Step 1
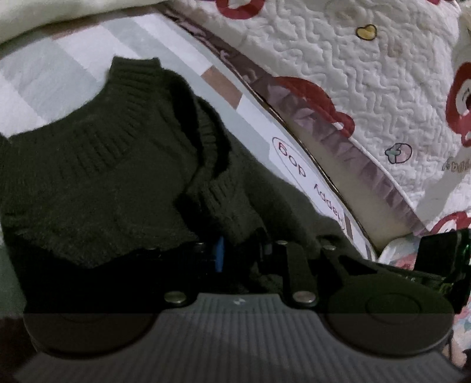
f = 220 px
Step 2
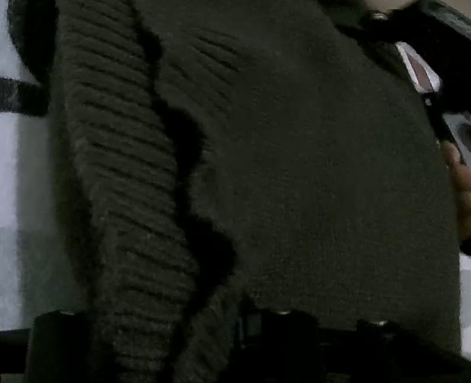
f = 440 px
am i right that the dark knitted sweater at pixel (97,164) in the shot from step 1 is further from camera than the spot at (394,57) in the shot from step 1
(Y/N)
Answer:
N
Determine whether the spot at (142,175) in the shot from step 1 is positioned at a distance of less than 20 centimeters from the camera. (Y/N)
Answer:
Y
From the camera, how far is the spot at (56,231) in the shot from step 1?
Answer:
roughly 8.0 centimeters
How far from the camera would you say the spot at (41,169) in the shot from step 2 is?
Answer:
roughly 17.9 centimeters
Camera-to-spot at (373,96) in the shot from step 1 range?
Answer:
roughly 33.6 centimeters
